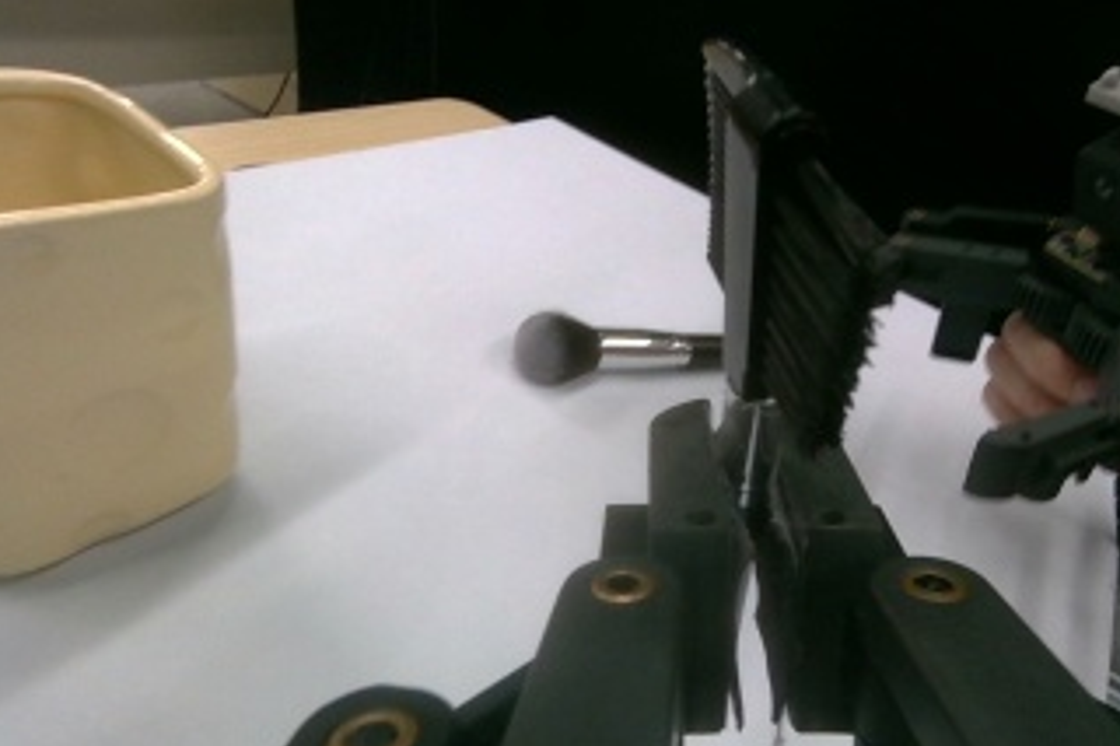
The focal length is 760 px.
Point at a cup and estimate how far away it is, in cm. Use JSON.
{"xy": [75, 292], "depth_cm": 17.2}
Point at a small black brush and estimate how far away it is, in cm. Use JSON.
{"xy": [561, 348], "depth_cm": 33.7}
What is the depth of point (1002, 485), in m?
0.205
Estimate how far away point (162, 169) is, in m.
0.207
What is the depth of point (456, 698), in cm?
21.9
